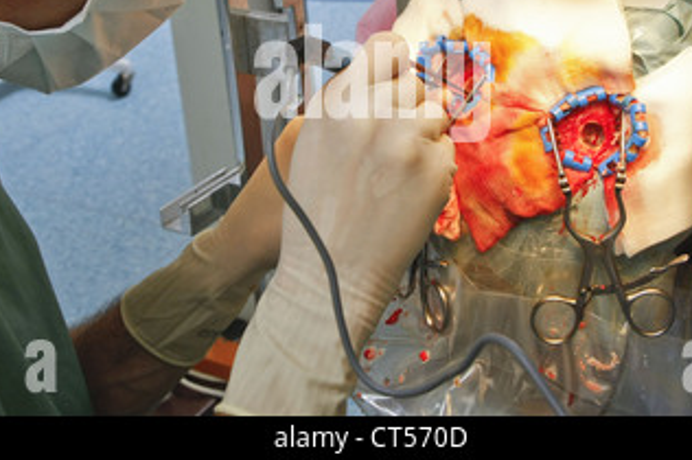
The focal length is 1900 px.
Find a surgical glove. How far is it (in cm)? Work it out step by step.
Pixel: (360, 228)
Opposite edges: (277, 412), (408, 53)
Size in the image = √((408 - 277)² + (412 - 53)²) = 382 px
True size ≈ 22.9 cm
Distance = focal length · true size / size in the image = 1900 · 22.9 / 382 = 113.9 cm
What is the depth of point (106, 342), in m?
1.44
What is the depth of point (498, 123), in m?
1.16
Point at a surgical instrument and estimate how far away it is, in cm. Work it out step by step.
Pixel: (603, 257)
Opposite edges: (620, 115), (636, 331)
Size in the image = √((636 - 620)² + (331 - 115)²) = 217 px
True size ≈ 13.3 cm
Distance = focal length · true size / size in the image = 1900 · 13.3 / 217 = 116.5 cm
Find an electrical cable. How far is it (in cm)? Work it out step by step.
Pixel: (344, 329)
Opposite edges: (263, 152), (566, 415)
Size in the image = √((566 - 263)² + (415 - 152)²) = 401 px
True size ≈ 23.1 cm
Distance = focal length · true size / size in the image = 1900 · 23.1 / 401 = 109.5 cm
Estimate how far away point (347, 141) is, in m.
1.14
